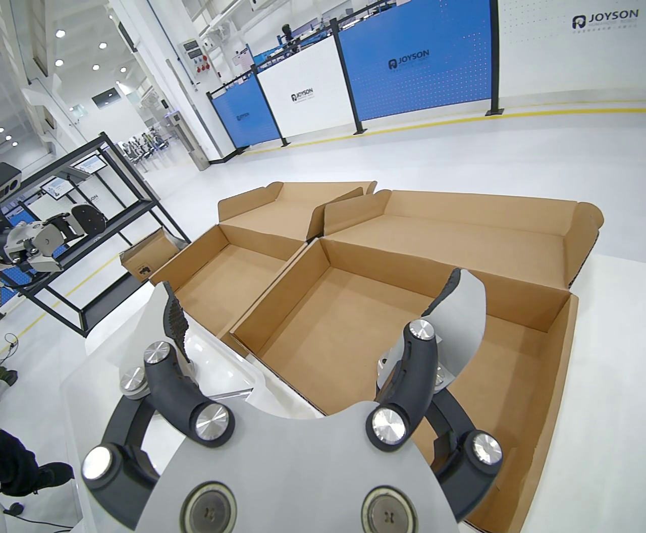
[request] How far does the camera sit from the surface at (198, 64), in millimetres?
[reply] ~2862 mm
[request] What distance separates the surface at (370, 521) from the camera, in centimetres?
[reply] ~4.5 cm
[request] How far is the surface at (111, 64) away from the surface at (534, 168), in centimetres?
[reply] ~627.3 cm
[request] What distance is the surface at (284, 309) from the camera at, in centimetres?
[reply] ~38.7 cm
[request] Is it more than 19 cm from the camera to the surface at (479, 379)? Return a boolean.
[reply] true
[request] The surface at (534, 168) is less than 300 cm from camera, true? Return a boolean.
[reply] true
